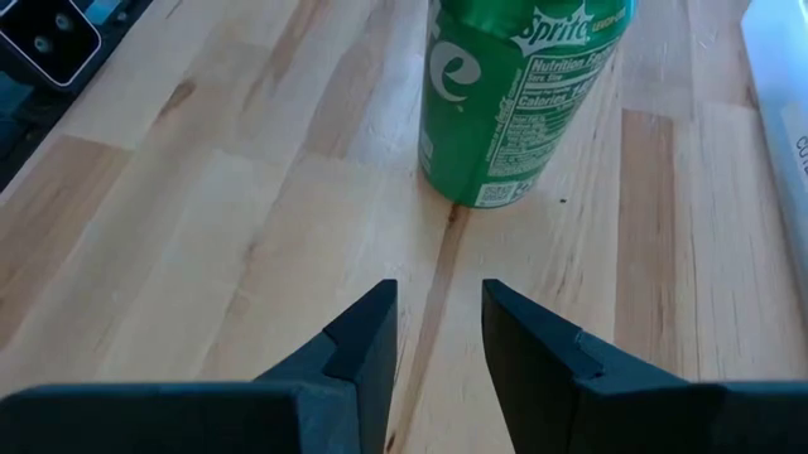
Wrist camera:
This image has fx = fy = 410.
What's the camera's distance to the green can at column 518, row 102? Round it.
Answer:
5 inches
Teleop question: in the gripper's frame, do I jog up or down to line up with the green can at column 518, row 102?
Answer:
Up
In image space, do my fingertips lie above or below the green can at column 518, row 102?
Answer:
Below
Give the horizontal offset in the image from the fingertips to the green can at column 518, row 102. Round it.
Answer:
Right by 1 inch
